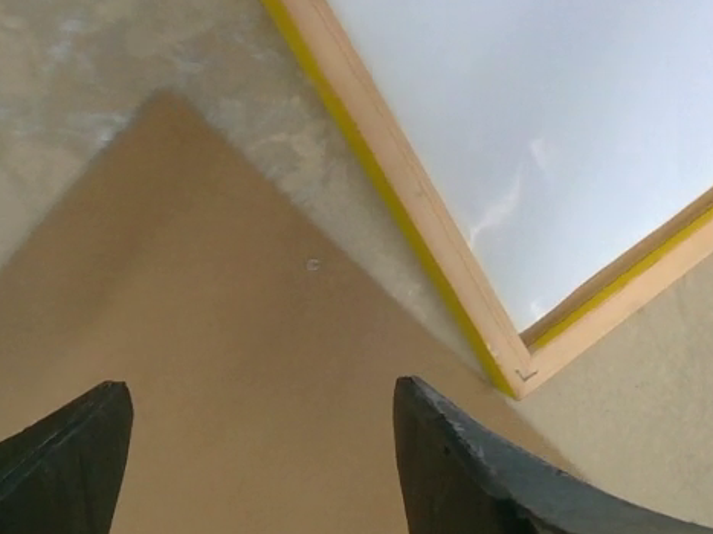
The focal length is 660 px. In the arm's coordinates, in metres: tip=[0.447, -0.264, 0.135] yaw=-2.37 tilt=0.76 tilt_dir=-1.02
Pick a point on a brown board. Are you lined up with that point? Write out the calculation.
Brown board: pixel (176, 289)
Where the gripper would land if it went straight down: (216, 315)
Error right in the image ≈ -0.016 m
Error up in the image ≈ 0.011 m
Image right, in the arm's axes = (cos(yaw), sin(yaw)) = (cos(-2.37), sin(-2.37)) = (-0.717, -0.697)
Image up, in the arm's axes = (-sin(yaw), cos(yaw)) = (0.697, -0.717)
Move = error right × image right + error up × image up = -0.016 × (-0.717, -0.697) + 0.011 × (0.697, -0.717) = (0.019, 0.003) m
Goal = tip + move = (0.447, -0.264) + (0.019, 0.003) = (0.466, -0.261) m
Distance to move = √(0.019² + 0.003²) = 0.019 m
Lined up (within 0.02 m)? 0.019 < 0.02, so yes
